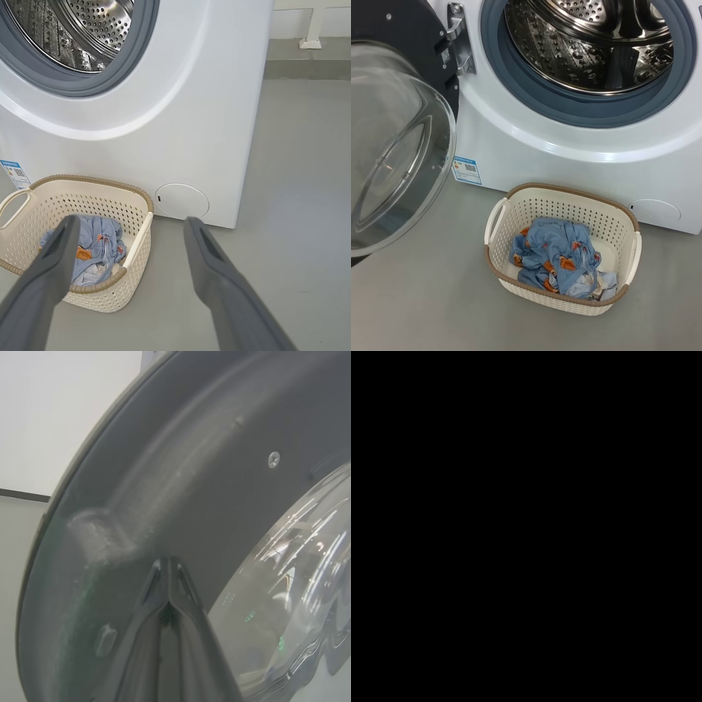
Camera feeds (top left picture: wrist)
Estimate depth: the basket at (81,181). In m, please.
~0.512 m.

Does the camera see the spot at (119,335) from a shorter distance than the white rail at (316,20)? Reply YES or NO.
YES.

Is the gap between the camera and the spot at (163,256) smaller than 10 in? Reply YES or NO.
NO.

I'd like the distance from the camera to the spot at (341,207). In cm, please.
~58.7 cm.

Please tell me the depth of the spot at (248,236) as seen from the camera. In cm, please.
~54.3 cm.

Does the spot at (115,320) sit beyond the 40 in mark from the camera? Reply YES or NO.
NO.

